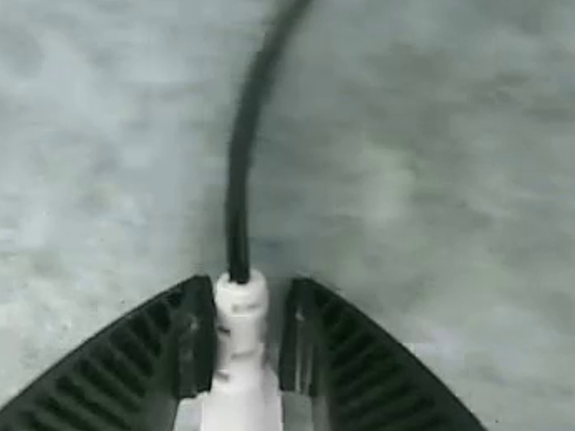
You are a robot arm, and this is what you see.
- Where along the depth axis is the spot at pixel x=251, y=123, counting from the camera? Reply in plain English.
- The spot at pixel x=251, y=123 sits about 4.5 in away.
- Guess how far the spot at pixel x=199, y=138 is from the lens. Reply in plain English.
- Its depth is about 4.5 in.
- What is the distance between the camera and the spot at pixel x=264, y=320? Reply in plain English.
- About 4.7 in.
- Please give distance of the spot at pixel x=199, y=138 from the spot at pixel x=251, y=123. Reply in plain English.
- ~0.3 in
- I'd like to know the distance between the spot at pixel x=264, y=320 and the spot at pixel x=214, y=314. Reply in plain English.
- approx 0.3 in
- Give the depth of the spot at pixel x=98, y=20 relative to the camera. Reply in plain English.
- I'd say 4.2 in.
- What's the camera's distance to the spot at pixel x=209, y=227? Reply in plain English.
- It's 4.8 in away.
